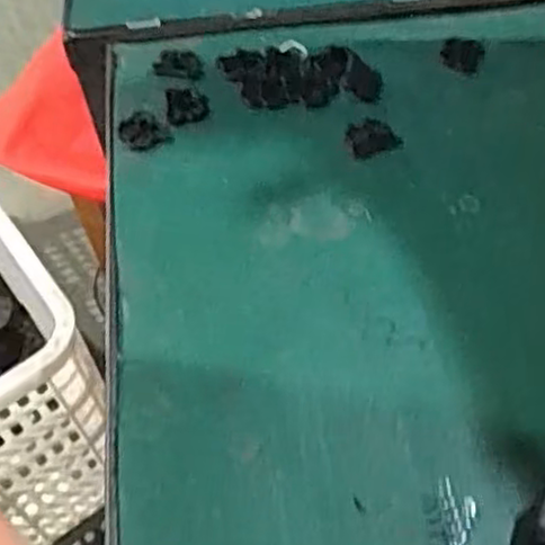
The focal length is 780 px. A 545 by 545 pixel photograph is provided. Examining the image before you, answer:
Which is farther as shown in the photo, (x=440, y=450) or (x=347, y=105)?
(x=347, y=105)

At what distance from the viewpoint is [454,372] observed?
0.41 metres

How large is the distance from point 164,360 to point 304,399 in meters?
0.08

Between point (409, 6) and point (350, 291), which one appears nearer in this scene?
point (350, 291)

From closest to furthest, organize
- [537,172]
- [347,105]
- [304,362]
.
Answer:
1. [304,362]
2. [537,172]
3. [347,105]

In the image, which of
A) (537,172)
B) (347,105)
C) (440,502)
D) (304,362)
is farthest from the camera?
(347,105)

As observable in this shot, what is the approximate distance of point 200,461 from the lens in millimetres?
398

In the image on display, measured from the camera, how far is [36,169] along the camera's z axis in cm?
87.4

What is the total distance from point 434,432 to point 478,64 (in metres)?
0.27

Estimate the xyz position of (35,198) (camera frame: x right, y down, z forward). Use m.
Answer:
(-0.403, -0.127, 1.372)

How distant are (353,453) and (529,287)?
0.14m

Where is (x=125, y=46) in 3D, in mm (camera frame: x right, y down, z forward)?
(-103, -160, 557)

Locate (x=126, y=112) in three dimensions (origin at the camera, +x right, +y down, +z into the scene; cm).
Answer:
(-9.4, -10.4, 51.2)

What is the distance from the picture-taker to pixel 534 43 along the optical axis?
525 millimetres

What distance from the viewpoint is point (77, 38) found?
568 mm

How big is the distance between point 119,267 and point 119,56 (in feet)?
0.57

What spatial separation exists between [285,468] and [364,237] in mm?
147

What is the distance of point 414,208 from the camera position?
18.32 inches

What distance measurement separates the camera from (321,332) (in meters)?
0.43

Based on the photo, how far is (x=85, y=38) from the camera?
0.57 meters

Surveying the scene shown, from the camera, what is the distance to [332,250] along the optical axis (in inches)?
18.10

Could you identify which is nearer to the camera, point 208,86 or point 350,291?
point 350,291

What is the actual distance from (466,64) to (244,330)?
248 millimetres
